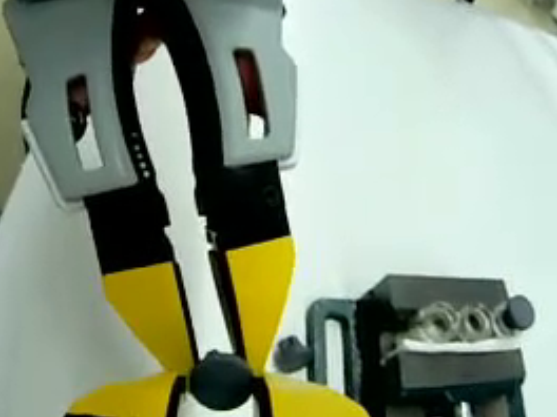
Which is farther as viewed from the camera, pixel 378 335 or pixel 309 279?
pixel 309 279

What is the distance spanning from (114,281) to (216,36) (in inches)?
2.95

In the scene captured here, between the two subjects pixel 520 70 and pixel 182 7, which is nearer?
pixel 182 7

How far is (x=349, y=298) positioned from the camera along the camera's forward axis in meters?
0.257

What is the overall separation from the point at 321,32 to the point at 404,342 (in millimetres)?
342

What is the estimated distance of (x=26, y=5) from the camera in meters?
0.101

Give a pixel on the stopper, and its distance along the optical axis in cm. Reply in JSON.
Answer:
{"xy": [224, 378], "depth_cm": 12.3}

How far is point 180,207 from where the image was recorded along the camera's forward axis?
268mm

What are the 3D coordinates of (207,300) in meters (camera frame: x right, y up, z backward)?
(-0.037, -0.050, -0.235)

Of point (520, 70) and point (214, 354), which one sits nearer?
point (214, 354)

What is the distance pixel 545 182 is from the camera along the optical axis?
1.232 ft

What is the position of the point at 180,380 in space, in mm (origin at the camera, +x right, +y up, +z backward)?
(-24, -45, -108)

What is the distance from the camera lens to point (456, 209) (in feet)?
1.058

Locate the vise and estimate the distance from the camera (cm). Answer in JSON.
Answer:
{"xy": [456, 399], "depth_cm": 19.2}

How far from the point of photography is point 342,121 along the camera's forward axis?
35.4cm

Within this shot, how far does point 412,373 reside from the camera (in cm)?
18.9

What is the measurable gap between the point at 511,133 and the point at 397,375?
32.0 cm

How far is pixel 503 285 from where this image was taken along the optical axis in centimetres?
23.3
